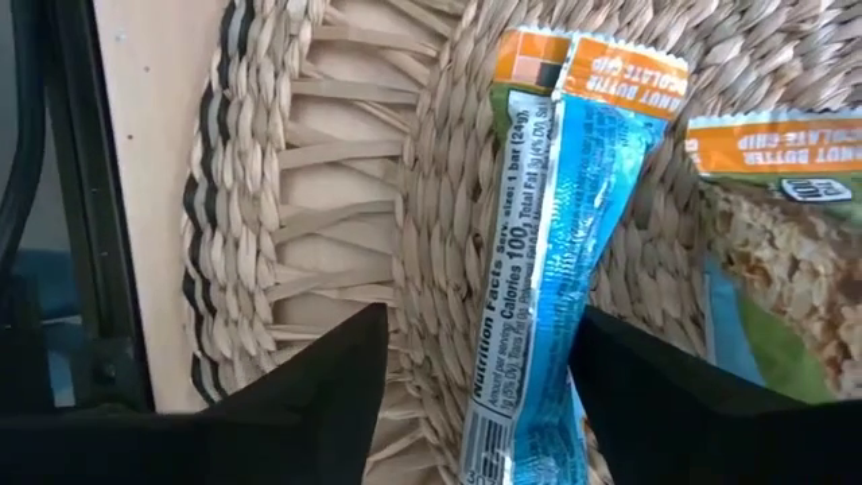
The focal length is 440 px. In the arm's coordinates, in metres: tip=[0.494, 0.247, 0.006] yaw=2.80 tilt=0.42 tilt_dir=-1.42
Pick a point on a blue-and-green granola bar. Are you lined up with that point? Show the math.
Blue-and-green granola bar: pixel (532, 297)
Where the gripper would land: (480, 315)
Offset right in the image: about 0.013 m
Offset up in the image: about 0.007 m
Image right, in the arm's axes = (cos(yaw), sin(yaw)) = (cos(2.80), sin(2.80)) = (-0.942, 0.335)
Image up, in the arm's axes = (-sin(yaw), cos(yaw)) = (-0.335, -0.942)
Move = offset right * image right + offset up * image up = 0.013 * (-0.942, 0.335) + 0.007 * (-0.335, -0.942) = (-0.015, -0.002) m
New position = tip + move = (0.494, 0.247) + (-0.015, -0.002) = (0.479, 0.245) m
Distance to move = sqrt((-0.015)^2 + (-0.002)^2) = 0.015 m
Lined up (within 0.02 m)? 0.015 < 0.02, so yes
